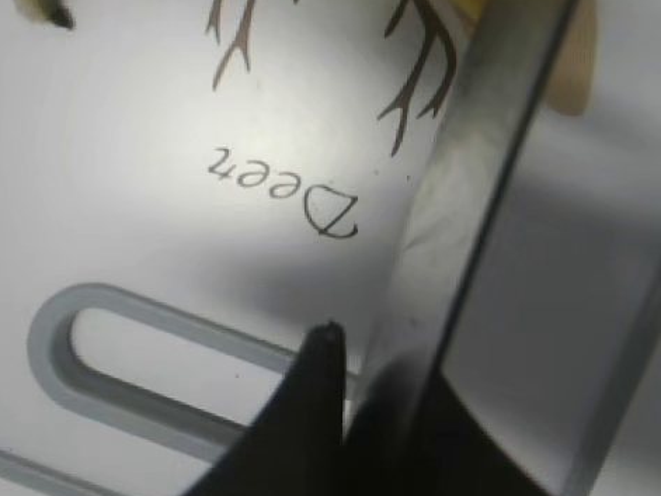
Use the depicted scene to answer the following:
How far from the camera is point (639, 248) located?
7.65 inches

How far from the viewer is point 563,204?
19.3cm

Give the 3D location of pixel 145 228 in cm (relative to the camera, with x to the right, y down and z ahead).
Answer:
(-5.4, -0.6, 20.5)

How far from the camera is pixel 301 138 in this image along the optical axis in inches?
7.67

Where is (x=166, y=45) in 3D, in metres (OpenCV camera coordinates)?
(-0.046, -0.057, 0.193)

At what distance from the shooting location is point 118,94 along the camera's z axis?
7.75 inches

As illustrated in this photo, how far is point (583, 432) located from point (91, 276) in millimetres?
153

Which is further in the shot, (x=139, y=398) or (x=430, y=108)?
(x=139, y=398)

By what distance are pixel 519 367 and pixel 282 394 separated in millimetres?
124

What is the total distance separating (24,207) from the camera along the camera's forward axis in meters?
0.207

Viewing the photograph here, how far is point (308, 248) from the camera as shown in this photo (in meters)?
0.201

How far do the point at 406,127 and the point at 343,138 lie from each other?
0.018 m

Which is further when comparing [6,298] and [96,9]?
[6,298]

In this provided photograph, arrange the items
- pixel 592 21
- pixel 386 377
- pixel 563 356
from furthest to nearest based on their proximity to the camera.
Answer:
pixel 563 356
pixel 592 21
pixel 386 377

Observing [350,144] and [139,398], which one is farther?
[139,398]

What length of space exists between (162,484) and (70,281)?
68 mm

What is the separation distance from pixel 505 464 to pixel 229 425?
150 millimetres

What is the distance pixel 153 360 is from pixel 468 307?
9.7 centimetres

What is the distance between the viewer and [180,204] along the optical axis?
0.202 metres

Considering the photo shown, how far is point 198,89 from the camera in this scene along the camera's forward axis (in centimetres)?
19.4

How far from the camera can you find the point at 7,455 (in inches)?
8.83

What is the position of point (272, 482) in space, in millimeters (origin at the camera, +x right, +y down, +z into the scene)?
(-6, 25, 76)

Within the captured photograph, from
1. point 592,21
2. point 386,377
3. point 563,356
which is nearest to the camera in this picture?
point 386,377
